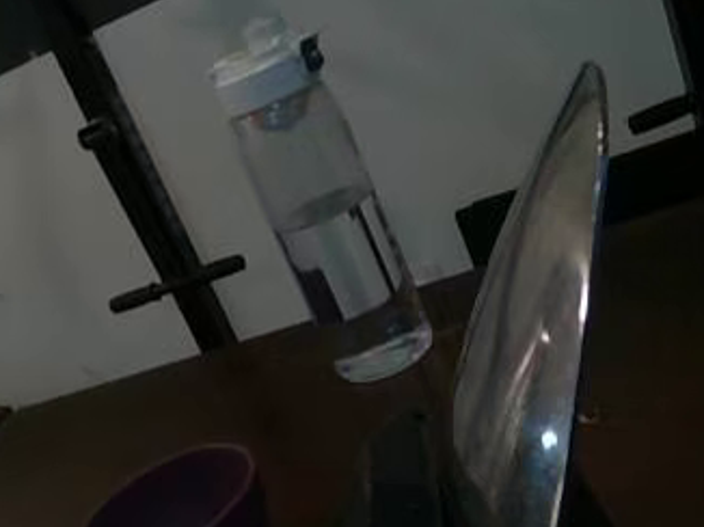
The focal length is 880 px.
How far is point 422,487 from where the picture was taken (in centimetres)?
8.1

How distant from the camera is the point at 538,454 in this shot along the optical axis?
0.070 meters

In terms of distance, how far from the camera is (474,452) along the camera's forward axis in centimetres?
7.7

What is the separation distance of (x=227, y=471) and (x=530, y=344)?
14.63 inches

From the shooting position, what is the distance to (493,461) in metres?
0.074

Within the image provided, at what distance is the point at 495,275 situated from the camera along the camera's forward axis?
0.278 ft

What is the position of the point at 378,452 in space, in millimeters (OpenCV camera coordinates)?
(3, 19, 87)

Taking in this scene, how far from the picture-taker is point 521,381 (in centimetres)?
7.3

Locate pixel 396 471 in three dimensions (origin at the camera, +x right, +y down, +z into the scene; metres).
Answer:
(0.004, 0.020, 0.083)

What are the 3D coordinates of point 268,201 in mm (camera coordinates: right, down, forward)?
(-50, -37, 534)

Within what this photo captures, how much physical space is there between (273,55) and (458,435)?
439 millimetres

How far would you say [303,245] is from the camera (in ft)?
1.751

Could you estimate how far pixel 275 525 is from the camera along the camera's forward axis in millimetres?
454

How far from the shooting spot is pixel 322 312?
21.89 inches
